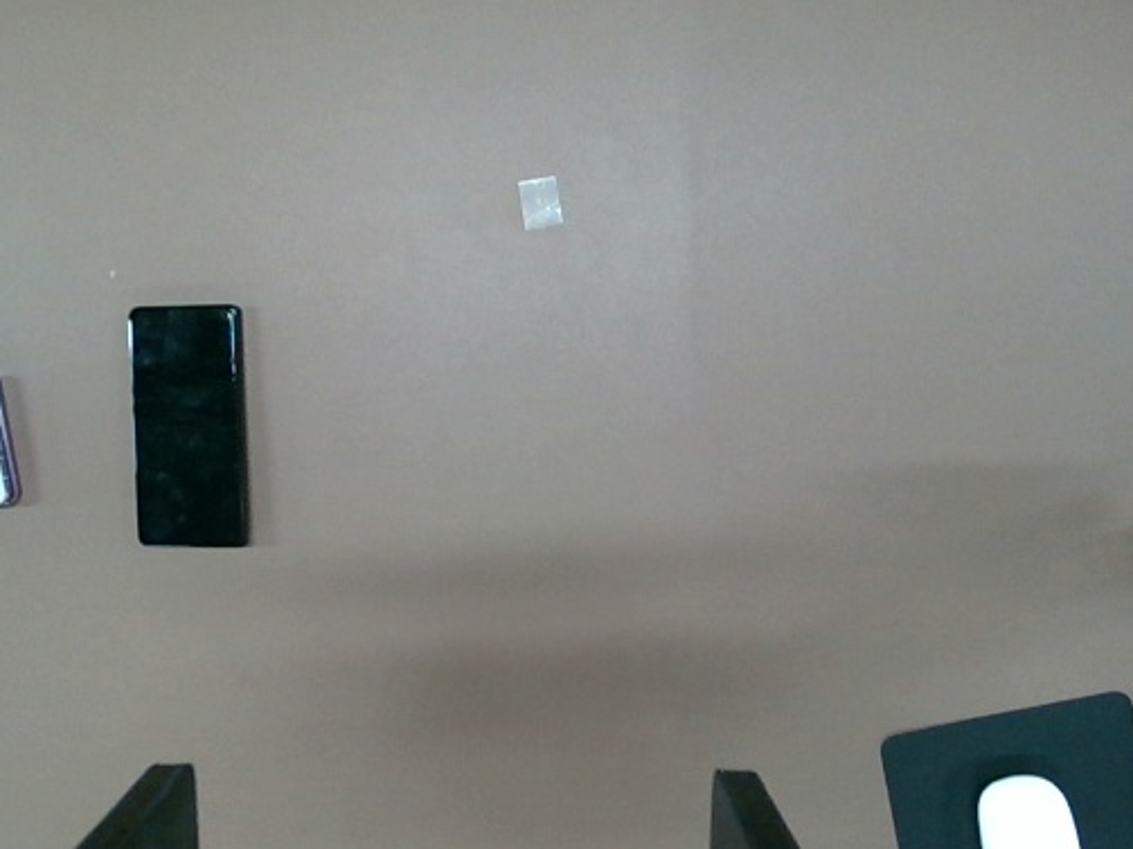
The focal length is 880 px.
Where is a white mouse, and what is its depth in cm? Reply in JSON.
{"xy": [1028, 820], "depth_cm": 54.8}
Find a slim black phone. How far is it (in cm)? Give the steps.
Location: (185, 347)
Edges: (184, 307), (194, 546)
Apparent size = √((194 − 184)² + (546 − 307)²) = 239 px
Real size ≈ 15.4 cm
Depth = focal length × real size / apparent size = 880 × 15.4 / 239 = 56.7 cm
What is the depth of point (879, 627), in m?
0.560
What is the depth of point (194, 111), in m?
0.547
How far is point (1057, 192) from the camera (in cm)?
52.6
